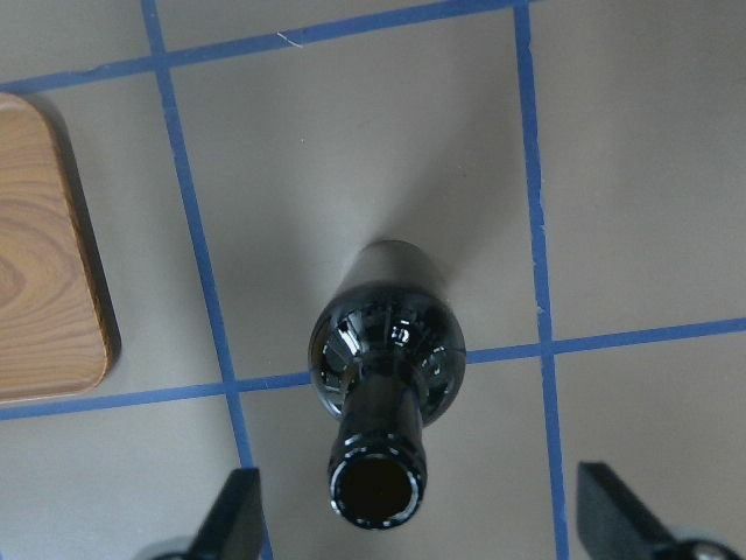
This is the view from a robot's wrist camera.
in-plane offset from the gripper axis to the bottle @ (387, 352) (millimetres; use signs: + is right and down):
(-7, -21)
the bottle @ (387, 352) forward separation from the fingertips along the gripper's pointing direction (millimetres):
65
